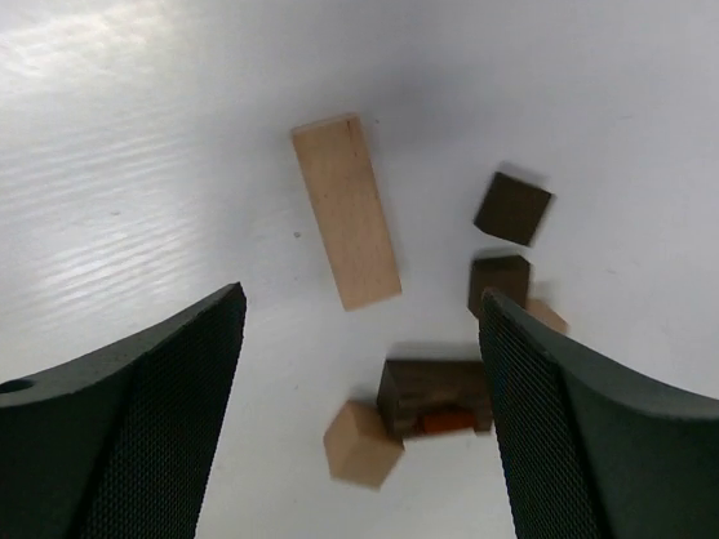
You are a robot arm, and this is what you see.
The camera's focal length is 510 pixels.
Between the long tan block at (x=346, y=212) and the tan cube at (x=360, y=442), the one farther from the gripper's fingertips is the tan cube.
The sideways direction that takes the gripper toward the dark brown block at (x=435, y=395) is right.
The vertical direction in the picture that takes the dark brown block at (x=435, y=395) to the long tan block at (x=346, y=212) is up.
